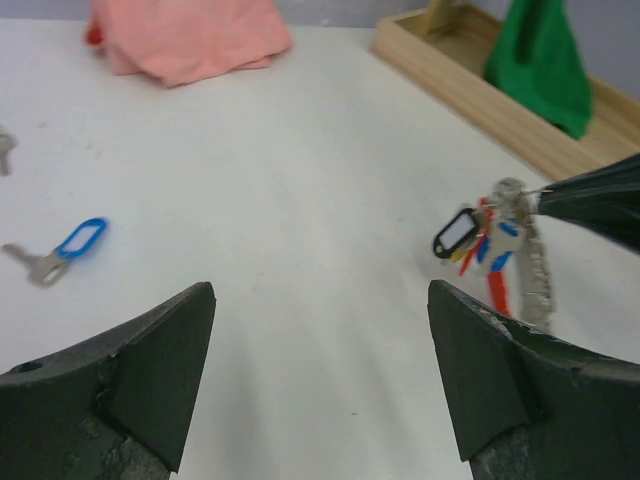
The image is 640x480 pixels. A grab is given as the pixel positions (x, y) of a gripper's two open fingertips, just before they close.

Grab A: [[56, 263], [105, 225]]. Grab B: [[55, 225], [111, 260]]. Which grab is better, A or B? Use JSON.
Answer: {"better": "B", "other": "slips"}

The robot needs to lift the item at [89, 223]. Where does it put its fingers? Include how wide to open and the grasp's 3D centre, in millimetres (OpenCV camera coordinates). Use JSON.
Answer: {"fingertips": [[53, 236], [110, 251]], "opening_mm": 45, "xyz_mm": [-187, 4, 297]}

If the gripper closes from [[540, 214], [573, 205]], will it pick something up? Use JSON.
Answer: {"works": true}

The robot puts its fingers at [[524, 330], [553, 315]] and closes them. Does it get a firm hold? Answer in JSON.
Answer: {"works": false, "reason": "off_balance"}

